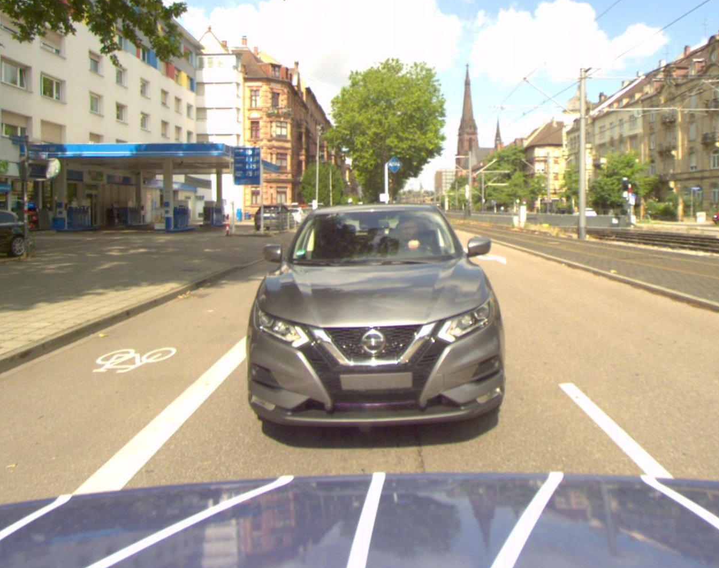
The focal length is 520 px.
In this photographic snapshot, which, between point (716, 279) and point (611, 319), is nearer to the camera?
point (611, 319)

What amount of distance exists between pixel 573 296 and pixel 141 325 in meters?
7.07

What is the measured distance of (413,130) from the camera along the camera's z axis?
2353 inches

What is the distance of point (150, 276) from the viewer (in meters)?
12.8

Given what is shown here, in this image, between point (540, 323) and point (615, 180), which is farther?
point (615, 180)

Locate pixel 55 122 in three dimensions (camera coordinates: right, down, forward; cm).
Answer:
(-1816, -973, 3120)

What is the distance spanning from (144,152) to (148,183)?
17023 mm

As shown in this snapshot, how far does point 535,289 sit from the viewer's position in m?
9.89

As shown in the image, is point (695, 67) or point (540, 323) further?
point (695, 67)

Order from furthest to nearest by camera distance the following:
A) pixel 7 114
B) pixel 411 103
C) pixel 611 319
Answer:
pixel 411 103 → pixel 7 114 → pixel 611 319

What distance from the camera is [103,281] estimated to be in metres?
11.9

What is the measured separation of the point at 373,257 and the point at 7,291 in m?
7.97

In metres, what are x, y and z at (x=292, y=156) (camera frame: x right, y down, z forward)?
(-7.32, -14.20, 57.26)

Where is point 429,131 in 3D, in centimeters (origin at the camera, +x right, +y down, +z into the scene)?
(898, -1915, 6339)

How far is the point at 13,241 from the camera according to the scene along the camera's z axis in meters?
15.4

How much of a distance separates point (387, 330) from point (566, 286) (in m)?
7.84

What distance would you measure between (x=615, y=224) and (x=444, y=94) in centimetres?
3611

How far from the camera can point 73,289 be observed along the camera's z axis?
1081 cm

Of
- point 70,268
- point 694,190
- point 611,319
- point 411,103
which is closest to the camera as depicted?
point 611,319

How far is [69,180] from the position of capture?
3317 centimetres

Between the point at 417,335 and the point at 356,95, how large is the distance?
61.9 m

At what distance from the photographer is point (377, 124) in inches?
2424

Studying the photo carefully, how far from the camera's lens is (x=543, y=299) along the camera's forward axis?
8896 mm
